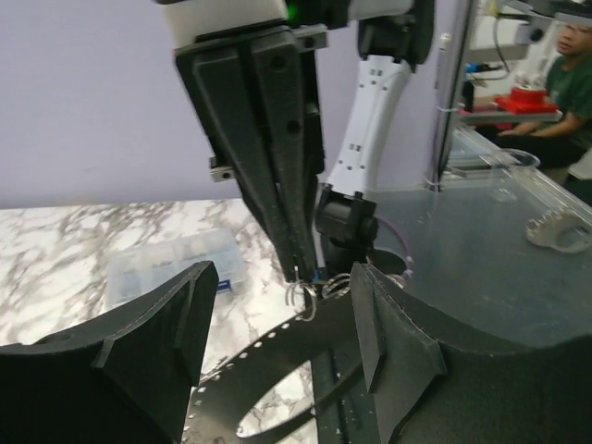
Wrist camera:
Question: From the camera, how far is the spot at x=85, y=182 in cm? Tell me briefly.
Answer: Estimated at 81.9 centimetres.

Question: How much distance separates the camera from the spot at x=110, y=278 in cm? Tell me briefly.
Answer: Depth: 58.5 centimetres.

Question: I need the actual distance from the spot at x=110, y=278 to the spot at x=132, y=65, not the on-screen one. (Unit: cm) Tell me briefly.
Answer: approx 41.1 centimetres

Question: Find which of the spot at x=318, y=358 and the spot at x=132, y=65 lies farther from the camera. Tell me briefly.
Answer: The spot at x=132, y=65 is further.

Question: Less than 6 centimetres between the lens and the spot at x=523, y=397? Yes or no?
Answer: Yes.

Question: Distance between the spot at x=523, y=397 and the spot at x=376, y=285 please
(Unit: cm) Tell me briefly.
Answer: That's roughly 7.1 centimetres.

Question: For my depth test, please say which of the spot at x=376, y=285 and the spot at x=440, y=288 is the farther object. Tell me briefly.
Answer: My answer is the spot at x=440, y=288.

